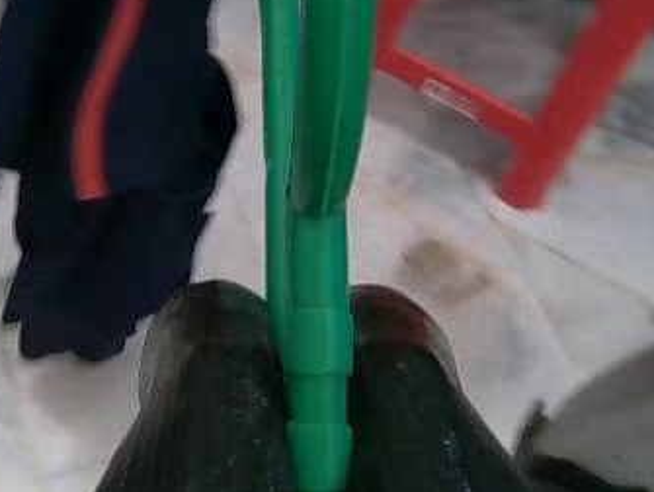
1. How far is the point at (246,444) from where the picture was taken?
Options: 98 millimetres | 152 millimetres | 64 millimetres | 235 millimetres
64 millimetres
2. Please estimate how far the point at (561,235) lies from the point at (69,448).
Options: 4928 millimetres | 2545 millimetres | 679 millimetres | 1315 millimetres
679 millimetres
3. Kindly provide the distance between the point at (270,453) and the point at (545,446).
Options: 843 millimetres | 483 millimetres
483 millimetres
